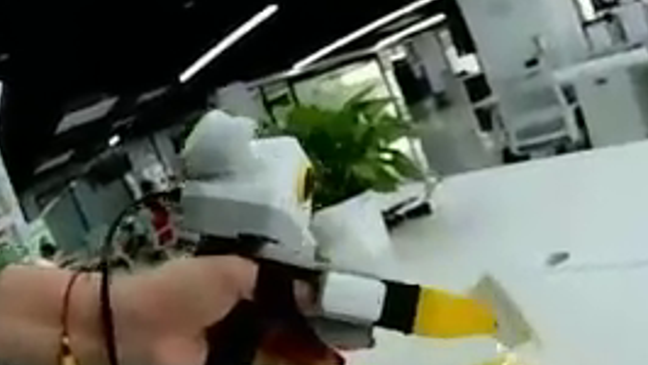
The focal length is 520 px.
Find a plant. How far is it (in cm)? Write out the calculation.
Pixel: (349, 142)
Endpoints: (334, 107), (357, 194)
Span in the image = √((357 - 334)² + (194 - 107)²) = 90 px
Real span ≈ 17.1 cm
Depth = focal length × real span / span in the image = 520 × 17.1 / 90 = 98.8 cm
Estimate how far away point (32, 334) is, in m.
0.239
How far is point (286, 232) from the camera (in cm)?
27.8
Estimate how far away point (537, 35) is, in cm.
529.8
